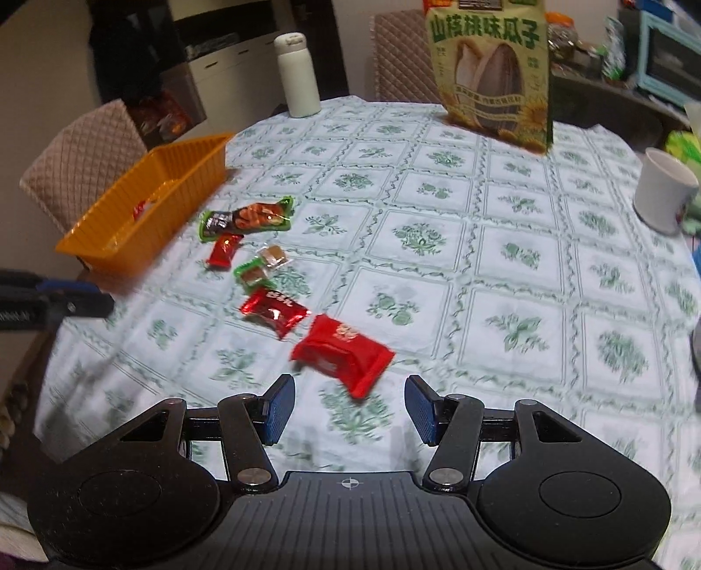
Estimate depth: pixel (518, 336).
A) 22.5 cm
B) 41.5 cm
A
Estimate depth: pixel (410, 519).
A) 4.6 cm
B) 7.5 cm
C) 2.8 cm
A
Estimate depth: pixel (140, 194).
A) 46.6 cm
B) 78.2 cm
A
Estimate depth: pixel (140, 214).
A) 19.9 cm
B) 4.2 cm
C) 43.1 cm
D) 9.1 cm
C
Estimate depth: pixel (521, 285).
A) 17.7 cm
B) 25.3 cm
B
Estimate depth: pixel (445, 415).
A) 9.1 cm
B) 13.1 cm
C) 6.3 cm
A
